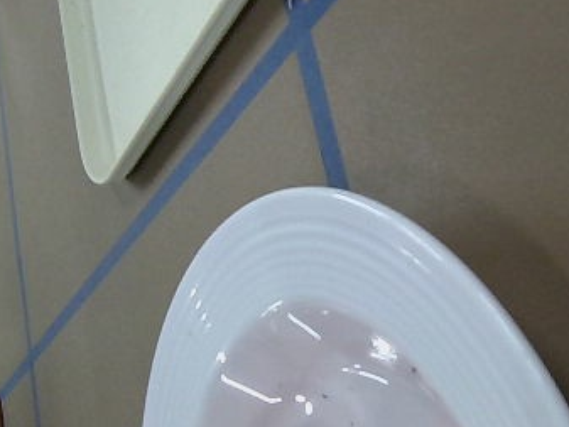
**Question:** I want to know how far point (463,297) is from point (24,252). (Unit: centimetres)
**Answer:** 50.5 centimetres

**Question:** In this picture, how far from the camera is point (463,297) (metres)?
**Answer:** 0.146 metres

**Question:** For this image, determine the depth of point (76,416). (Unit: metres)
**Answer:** 0.485 metres

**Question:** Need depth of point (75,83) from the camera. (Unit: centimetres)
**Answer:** 44.5 centimetres

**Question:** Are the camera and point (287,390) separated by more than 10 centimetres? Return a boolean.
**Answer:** true

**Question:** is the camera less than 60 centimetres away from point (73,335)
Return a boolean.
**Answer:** true

